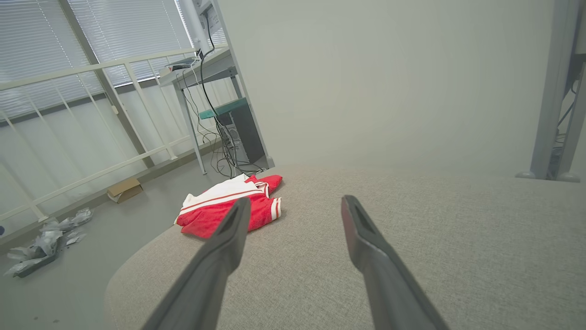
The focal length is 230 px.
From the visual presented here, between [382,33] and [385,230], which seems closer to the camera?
[385,230]

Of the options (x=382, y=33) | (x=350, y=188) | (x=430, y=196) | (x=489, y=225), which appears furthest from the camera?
(x=382, y=33)

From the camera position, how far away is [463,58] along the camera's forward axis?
19.25 inches

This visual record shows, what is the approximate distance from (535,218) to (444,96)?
1.401 ft

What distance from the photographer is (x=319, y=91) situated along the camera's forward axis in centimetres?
76.5

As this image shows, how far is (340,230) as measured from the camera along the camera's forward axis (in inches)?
11.87

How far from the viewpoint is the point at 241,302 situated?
251 millimetres

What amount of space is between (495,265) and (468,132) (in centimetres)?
47.8

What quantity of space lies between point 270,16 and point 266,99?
282 mm

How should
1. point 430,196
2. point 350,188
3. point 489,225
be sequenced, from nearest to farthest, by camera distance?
point 489,225 < point 430,196 < point 350,188

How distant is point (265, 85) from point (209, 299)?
3.074 ft

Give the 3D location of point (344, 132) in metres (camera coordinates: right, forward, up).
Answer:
(0.171, 0.779, 0.174)

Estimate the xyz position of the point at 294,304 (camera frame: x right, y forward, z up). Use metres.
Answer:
(0.000, 0.224, -0.120)

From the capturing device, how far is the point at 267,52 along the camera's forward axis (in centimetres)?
82.3

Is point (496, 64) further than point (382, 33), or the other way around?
point (382, 33)

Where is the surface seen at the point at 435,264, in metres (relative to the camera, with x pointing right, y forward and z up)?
(0.131, 0.208, -0.076)

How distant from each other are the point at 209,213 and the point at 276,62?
26.29 inches

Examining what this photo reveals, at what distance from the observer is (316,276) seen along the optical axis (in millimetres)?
245

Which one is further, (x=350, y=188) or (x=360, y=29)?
(x=360, y=29)

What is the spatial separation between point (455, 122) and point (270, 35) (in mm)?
644

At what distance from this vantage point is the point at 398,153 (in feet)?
2.25

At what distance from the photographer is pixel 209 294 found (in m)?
0.07

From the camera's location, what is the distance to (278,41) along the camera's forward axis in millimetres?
775
